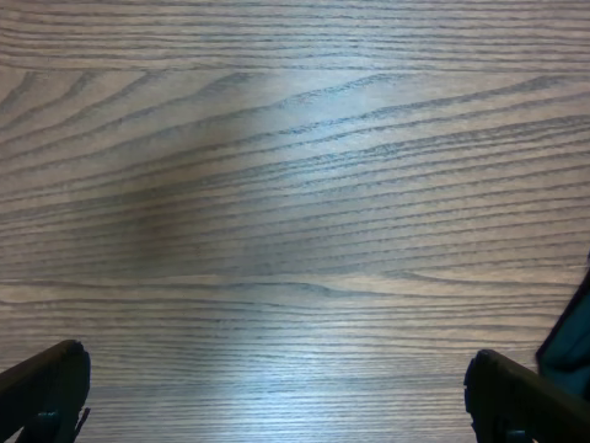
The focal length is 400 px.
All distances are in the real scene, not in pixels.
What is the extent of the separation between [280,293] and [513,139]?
6.74 inches

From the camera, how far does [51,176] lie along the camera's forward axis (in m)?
0.224

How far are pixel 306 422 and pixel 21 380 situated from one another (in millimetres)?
235

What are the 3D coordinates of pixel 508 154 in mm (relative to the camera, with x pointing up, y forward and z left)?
(41, 249, -131)

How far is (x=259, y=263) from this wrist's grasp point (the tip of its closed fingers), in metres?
0.152

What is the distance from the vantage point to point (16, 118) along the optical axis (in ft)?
0.709

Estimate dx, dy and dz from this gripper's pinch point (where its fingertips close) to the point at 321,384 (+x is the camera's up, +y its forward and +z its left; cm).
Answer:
(-7.5, 17.1, -2.2)

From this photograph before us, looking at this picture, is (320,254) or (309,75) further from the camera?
(320,254)

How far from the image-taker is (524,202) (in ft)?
0.839

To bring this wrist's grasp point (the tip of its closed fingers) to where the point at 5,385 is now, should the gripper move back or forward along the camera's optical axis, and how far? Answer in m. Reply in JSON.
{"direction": "back", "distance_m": 0.028}

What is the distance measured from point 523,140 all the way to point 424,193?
68 mm

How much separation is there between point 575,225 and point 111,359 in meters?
0.311

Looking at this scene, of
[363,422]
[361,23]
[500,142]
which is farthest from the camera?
[363,422]

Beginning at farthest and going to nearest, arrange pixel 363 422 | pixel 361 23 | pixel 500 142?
1. pixel 363 422
2. pixel 500 142
3. pixel 361 23

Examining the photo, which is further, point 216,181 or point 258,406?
point 258,406

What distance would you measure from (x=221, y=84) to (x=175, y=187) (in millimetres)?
65

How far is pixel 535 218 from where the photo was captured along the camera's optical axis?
259 mm

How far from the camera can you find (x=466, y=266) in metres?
0.260

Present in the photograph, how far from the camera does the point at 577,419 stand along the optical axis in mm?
64

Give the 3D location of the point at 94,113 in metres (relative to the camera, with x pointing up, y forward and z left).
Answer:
(0.061, 0.220, 0.113)

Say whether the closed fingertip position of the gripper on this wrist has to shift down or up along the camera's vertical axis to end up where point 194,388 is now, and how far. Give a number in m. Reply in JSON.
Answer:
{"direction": "down", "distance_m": 0.075}

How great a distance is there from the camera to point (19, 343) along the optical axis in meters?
0.240

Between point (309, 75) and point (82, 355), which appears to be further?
point (309, 75)

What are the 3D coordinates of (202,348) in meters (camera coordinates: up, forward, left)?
(-0.081, 0.253, 0.060)

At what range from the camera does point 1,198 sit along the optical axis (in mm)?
223

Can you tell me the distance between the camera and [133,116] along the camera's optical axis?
0.222 m

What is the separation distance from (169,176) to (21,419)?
174mm
